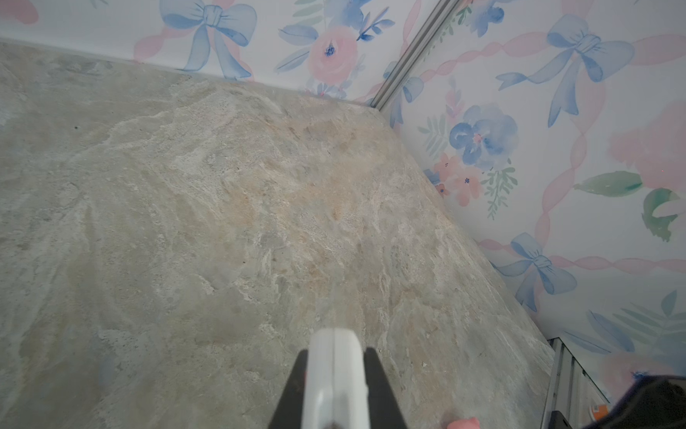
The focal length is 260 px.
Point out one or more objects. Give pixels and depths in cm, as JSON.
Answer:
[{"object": "remote control", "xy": [336, 378], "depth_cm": 6.3}]

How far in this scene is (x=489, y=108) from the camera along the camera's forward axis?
62.6cm

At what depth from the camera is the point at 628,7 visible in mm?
465

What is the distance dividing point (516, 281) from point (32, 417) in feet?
2.584

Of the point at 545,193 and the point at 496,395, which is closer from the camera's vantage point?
the point at 496,395

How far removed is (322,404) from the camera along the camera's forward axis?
60 millimetres

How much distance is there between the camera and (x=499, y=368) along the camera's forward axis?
1.427 feet

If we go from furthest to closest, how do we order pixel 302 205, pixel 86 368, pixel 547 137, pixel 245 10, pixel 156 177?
pixel 547 137
pixel 245 10
pixel 302 205
pixel 156 177
pixel 86 368

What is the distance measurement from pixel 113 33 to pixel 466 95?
697 millimetres

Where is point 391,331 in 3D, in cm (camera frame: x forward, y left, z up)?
(35.4, -6.5, -14.9)

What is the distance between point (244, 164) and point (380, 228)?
0.803 ft

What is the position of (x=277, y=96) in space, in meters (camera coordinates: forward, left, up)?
(0.512, 0.132, 0.220)

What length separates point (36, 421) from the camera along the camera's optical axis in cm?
15.8

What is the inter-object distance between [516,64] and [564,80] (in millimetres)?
99

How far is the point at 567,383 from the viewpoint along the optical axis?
1.713ft

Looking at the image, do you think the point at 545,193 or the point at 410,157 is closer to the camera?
the point at 545,193

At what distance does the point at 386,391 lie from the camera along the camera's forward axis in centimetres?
7.4

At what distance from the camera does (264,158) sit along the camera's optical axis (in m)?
0.400
